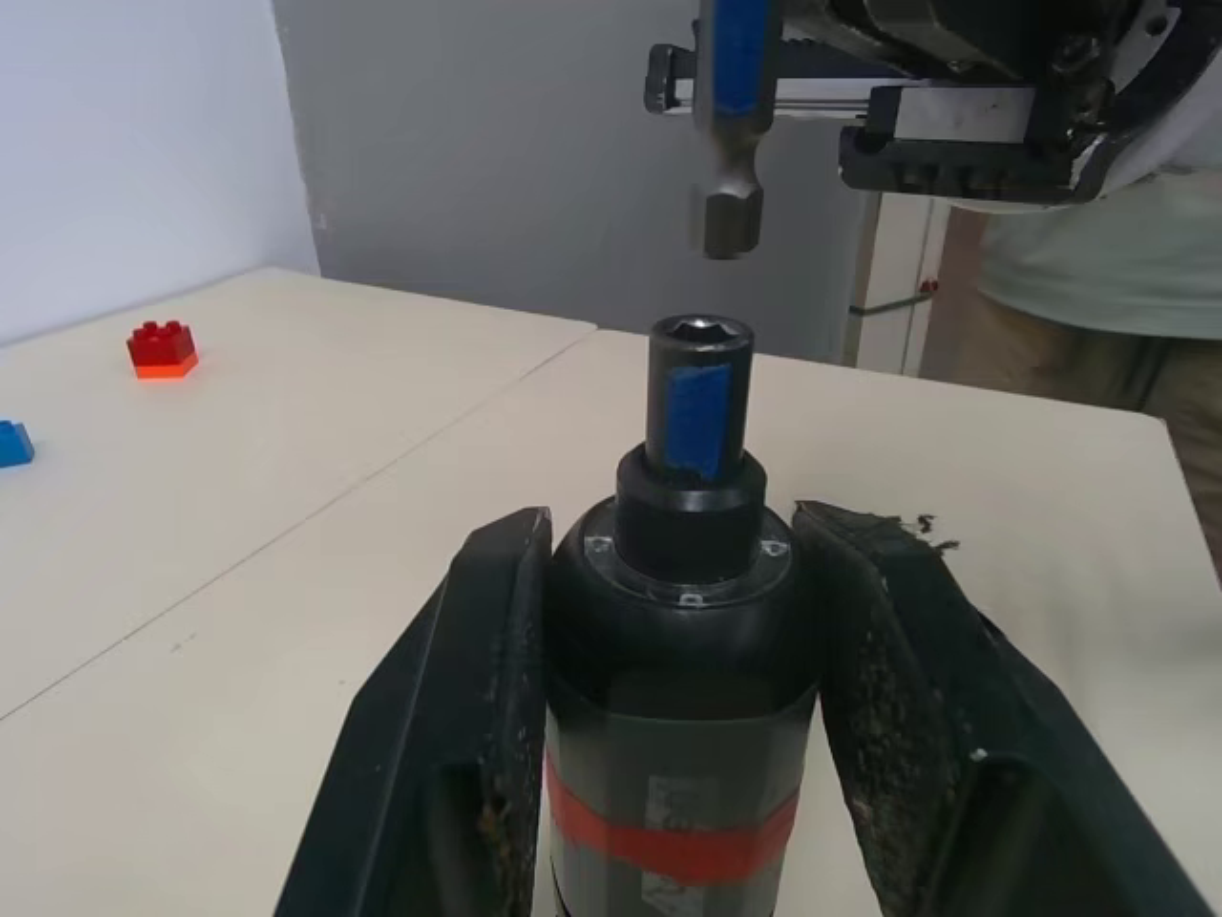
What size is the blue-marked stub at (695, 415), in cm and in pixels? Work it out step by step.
True size ~ 1.1 cm
Edge pixels: (691, 471), (700, 366)
Apparent size = sqrt((700 - 691)**2 + (471 - 366)**2) = 105 px
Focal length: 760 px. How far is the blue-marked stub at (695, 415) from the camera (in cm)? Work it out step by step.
Distance = focal length * true size / apparent size = 760 * 1.1 / 105 = 8.0 cm
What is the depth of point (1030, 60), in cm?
10.8
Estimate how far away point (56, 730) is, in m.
0.24
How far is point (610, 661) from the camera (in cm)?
7.9
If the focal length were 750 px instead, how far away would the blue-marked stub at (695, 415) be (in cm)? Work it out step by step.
Distance = focal length * true size / apparent size = 750 * 1.1 / 105 = 7.9 cm
